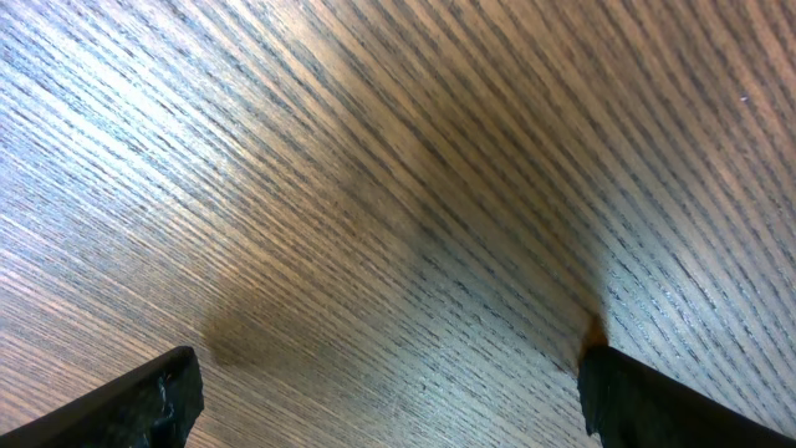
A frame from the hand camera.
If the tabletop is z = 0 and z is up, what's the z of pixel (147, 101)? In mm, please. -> ~0 mm
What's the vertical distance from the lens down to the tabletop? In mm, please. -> ~75 mm
